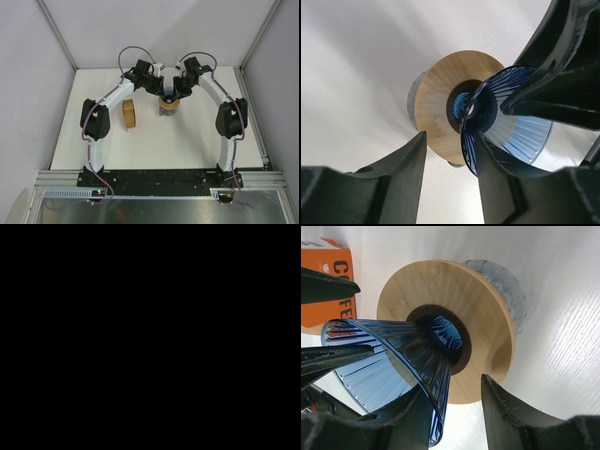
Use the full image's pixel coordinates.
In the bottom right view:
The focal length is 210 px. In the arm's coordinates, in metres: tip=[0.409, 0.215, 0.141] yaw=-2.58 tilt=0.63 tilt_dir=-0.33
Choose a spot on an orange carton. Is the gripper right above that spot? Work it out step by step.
Orange carton: pixel (318, 314)
Going straight down, the gripper lands at: (457, 377)
Error right in the picture: about -0.230 m
Error up in the picture: about 0.016 m
Picture right, in the arm's axes = (cos(yaw), sin(yaw)) = (cos(-2.58), sin(-2.58)) = (-0.846, -0.533)
Picture up, in the arm's axes = (-sin(yaw), cos(yaw)) = (0.533, -0.846)
Move = error right * picture right + error up * picture up = -0.230 * (-0.846, -0.533) + 0.016 * (0.533, -0.846) = (0.203, 0.109) m
Goal = tip + move = (0.409, 0.215) + (0.203, 0.109) = (0.612, 0.324) m
Length of the move = sqrt(0.203^2 + 0.109^2) = 0.230 m
Lined up (within 0.02 m)? 0.230 >= 0.02, so no
